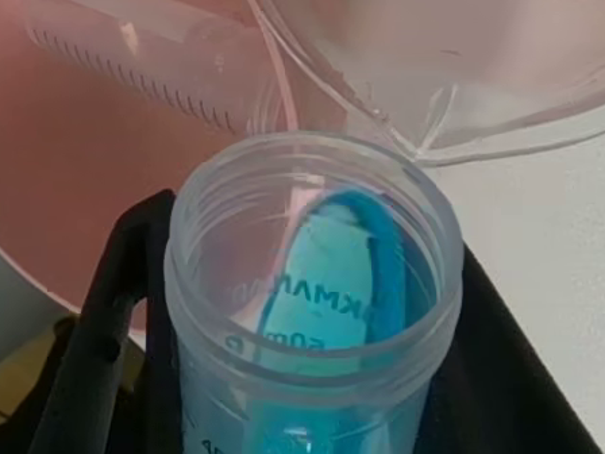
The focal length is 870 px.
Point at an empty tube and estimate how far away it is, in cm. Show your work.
Position in the image: (153, 49)
Edges: (138, 88), (177, 0)
Apparent span = sqrt((177 - 138)^2 + (88 - 0)^2) = 96 px
Real span ≈ 2.7 cm
Distance = focal length * real span / apparent span = 870 * 2.7 / 96 = 24.5 cm
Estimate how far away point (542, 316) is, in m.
0.273
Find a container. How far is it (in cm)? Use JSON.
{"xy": [504, 43], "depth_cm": 23.5}
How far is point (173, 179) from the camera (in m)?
0.303
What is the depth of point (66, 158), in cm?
30.1
